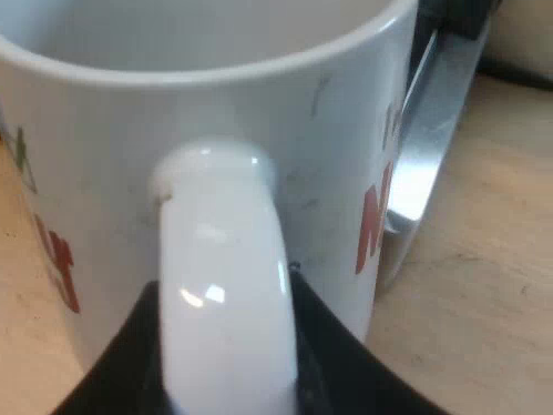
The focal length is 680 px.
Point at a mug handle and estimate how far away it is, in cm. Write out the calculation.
Pixel: (228, 347)
Edges: (159, 287), (288, 280)
Size in pixels = √((288 - 159)² + (287 - 280)²) = 129 px
True size ≈ 1.6 cm
Depth = focal length · true size / size in pixels = 680 · 1.6 / 129 = 8.4 cm
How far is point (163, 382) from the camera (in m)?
0.080
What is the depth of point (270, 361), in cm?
8.0
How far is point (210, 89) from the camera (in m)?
0.096
